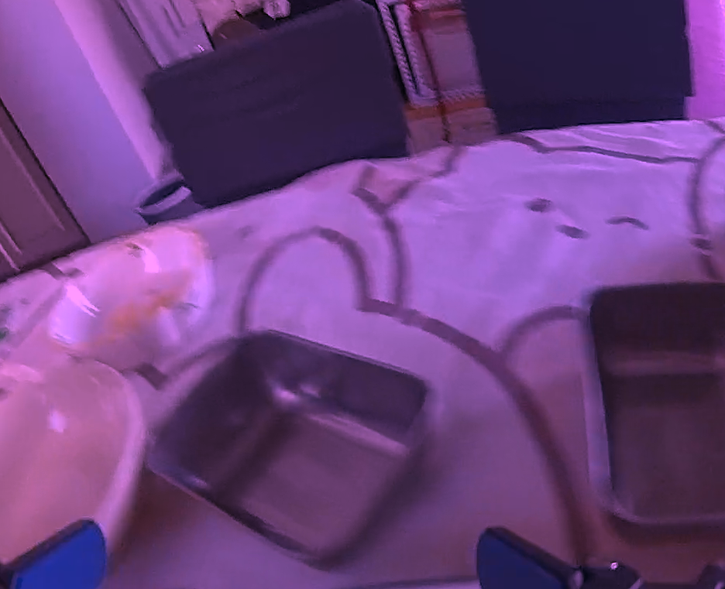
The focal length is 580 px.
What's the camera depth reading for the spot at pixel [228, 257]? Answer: Approximately 499mm
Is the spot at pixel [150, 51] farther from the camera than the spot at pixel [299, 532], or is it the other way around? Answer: The spot at pixel [150, 51]
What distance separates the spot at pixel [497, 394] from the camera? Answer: Approximately 309mm
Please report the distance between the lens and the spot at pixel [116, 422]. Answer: Approximately 312mm
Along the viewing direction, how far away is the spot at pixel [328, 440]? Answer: Approximately 314mm
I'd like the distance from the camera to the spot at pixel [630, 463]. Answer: Approximately 252mm
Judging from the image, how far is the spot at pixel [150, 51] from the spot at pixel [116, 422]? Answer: Approximately 2385mm
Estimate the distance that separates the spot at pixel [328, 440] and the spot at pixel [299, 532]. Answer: Approximately 58mm
